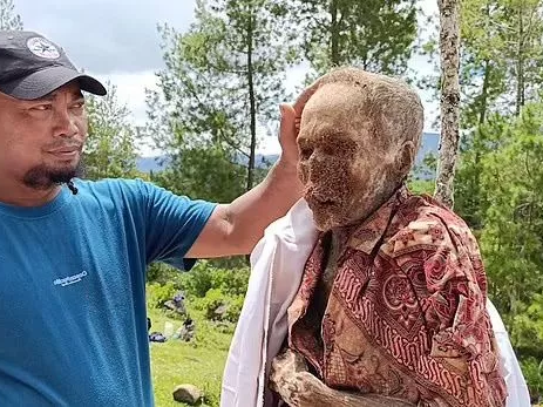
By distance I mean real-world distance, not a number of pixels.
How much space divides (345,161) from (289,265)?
0.26 m

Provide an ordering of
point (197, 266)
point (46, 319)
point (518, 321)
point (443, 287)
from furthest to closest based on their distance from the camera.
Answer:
1. point (197, 266)
2. point (518, 321)
3. point (46, 319)
4. point (443, 287)

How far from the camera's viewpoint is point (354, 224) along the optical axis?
1.33m

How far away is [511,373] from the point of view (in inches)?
51.5

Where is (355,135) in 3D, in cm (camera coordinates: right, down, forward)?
(14, -12, 127)

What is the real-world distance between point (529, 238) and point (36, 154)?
935cm

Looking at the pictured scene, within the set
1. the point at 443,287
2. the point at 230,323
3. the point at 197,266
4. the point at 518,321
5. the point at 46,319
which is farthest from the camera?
the point at 197,266

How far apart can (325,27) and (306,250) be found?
13.9 meters

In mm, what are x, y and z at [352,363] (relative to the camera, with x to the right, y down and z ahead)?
(135, 266, 1245)

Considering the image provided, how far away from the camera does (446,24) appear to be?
5.48m

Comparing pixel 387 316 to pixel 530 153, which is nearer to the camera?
pixel 387 316

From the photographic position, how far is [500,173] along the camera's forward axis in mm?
10369

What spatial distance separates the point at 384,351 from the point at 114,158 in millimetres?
21920

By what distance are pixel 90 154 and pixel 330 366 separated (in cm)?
2127

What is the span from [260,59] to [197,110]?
1.80 meters

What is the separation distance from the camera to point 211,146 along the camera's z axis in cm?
1641

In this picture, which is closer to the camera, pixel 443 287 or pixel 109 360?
pixel 443 287

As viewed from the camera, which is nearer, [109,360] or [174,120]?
[109,360]

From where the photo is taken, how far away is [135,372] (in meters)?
1.70

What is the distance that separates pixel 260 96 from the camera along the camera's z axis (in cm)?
1642

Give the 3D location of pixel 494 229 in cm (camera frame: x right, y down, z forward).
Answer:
(303, 35, 1016)

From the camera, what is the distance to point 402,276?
1207mm

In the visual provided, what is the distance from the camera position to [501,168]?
10.3m
